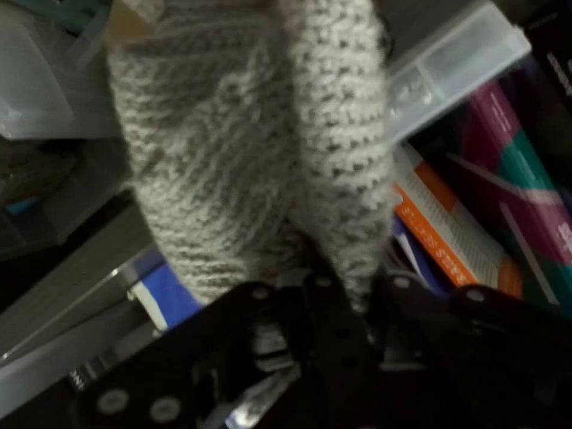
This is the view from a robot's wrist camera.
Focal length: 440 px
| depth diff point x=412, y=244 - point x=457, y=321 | 20.1 centimetres |
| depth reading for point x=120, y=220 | 23.2 centimetres |
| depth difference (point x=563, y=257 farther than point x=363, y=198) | 19.6 centimetres |
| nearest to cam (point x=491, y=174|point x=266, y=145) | point x=266, y=145 |
